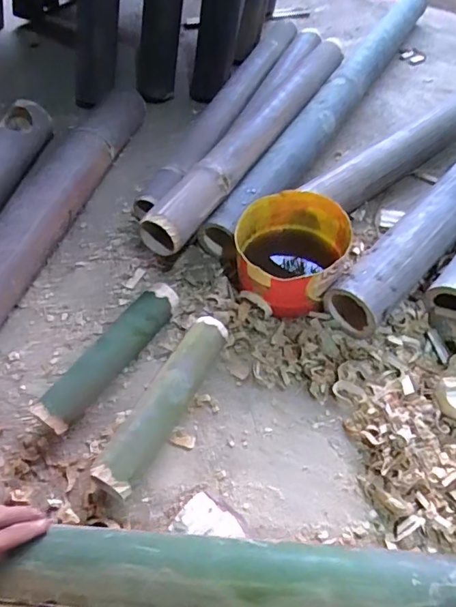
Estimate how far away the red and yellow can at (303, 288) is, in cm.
64.8
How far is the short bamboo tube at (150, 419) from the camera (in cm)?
55.4
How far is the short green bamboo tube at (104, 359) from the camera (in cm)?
59.3
